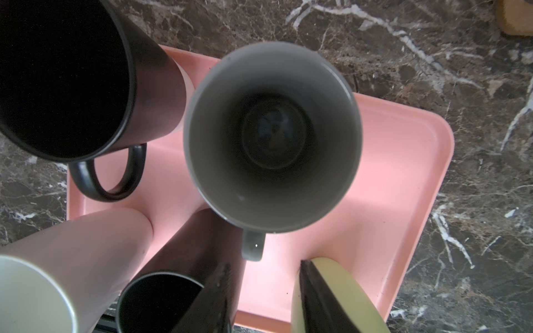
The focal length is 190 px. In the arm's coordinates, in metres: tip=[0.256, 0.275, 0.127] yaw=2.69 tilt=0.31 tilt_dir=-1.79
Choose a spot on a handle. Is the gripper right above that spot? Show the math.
Handle: at (252, 238)
Going straight down, the gripper lands at: (266, 253)
Offset right in the picture ≈ -0.007 m
Offset up in the picture ≈ 0.010 m
Picture right, in the arm's axes = (cos(yaw), sin(yaw)) = (cos(2.69), sin(2.69)) = (-0.900, 0.436)
Picture up, in the arm's axes = (-sin(yaw), cos(yaw)) = (-0.436, -0.900)
Move = offset right · picture right + offset up · picture up = -0.007 · (-0.900, 0.436) + 0.010 · (-0.436, -0.900) = (0.002, -0.012) m
Target = tip + move = (0.256, 0.275) + (0.002, -0.012) = (0.258, 0.263) m
Distance to move = √(0.002² + (-0.012)²) = 0.012 m
Lined up (within 0.02 m)? 0.012 < 0.02, so yes
